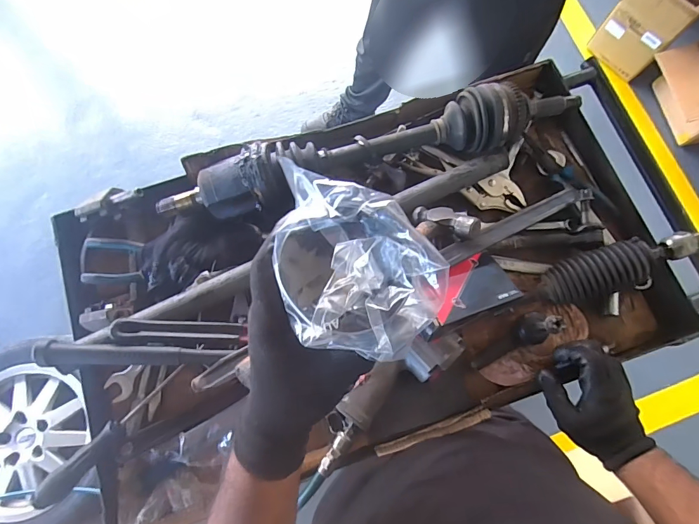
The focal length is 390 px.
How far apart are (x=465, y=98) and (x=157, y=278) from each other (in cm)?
50.6

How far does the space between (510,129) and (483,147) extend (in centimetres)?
4.2

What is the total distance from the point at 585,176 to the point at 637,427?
14.36 inches

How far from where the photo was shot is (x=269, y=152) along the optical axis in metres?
0.529

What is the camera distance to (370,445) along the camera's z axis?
0.489 meters

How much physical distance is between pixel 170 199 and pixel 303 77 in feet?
4.623

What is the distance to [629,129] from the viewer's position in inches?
24.60

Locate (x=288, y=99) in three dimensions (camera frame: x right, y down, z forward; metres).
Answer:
(-0.258, -0.690, 1.639)

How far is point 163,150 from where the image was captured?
164.7 cm

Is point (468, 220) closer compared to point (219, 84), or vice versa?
point (468, 220)

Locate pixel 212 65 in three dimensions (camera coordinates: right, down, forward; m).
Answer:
(-0.666, -0.957, 1.878)

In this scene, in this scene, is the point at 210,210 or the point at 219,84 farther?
the point at 219,84

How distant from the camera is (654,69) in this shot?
4.835 feet

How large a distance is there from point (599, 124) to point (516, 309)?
0.368 meters

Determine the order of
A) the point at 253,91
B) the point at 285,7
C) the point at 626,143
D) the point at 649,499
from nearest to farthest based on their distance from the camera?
the point at 649,499
the point at 626,143
the point at 253,91
the point at 285,7

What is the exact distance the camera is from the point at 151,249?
1.796 ft

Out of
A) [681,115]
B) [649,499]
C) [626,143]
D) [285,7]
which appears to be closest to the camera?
[649,499]

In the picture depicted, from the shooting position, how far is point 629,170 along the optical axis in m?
0.629

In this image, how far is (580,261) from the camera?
0.519 m

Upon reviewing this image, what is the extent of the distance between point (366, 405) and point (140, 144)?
1628mm

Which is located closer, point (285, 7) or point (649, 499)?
point (649, 499)

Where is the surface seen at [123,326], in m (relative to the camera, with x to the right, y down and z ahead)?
(-0.278, 0.079, 0.474)

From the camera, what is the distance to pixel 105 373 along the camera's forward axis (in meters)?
0.539
